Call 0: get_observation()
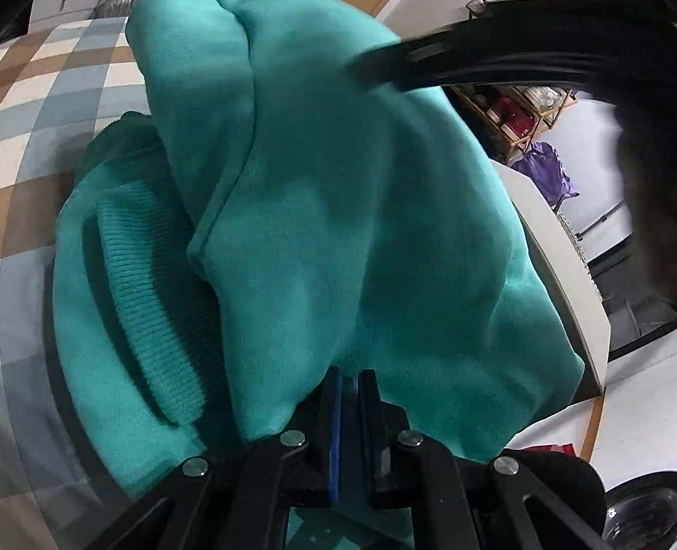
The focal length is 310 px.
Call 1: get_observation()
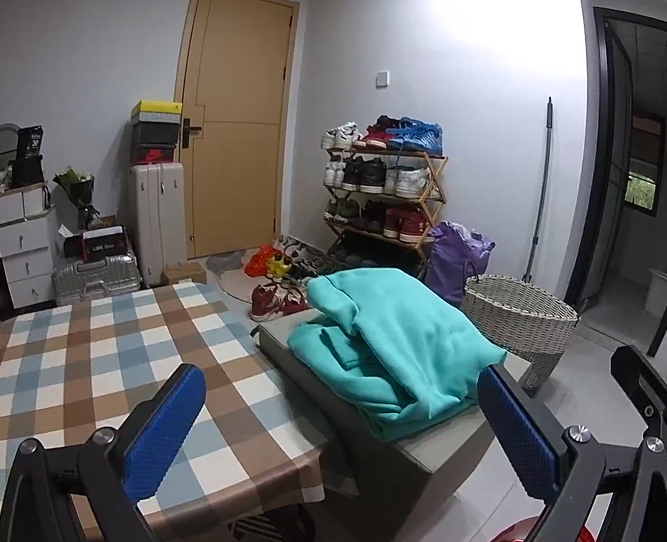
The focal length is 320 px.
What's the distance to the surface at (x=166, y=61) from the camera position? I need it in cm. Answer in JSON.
{"answer_cm": 136.1}
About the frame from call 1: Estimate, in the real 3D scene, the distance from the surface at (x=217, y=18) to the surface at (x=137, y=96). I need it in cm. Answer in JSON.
{"answer_cm": 70.4}
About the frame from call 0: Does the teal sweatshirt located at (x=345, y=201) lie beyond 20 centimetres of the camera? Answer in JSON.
{"answer": false}
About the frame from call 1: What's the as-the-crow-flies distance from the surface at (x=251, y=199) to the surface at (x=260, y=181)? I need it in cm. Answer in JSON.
{"answer_cm": 13.9}
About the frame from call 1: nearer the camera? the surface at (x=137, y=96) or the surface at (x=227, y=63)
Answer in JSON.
{"answer": "surface at (x=137, y=96)"}
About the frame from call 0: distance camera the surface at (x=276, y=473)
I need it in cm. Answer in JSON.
{"answer_cm": 6.0}
